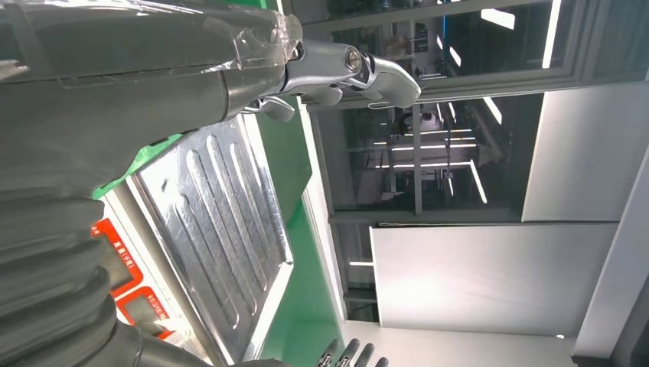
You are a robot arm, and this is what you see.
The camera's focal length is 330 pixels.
How far away does point (171, 332) sit from the point where this was shot? No need to be exact. Answer: It's 31 cm away.
What's the distance from my viewpoint to point (141, 319)? No need to be exact. Answer: I'd estimate 29 cm.
If I drew a straight line from point (171, 332) to point (141, 319), how long would it be? No need to be exact. Answer: It's about 4 cm.
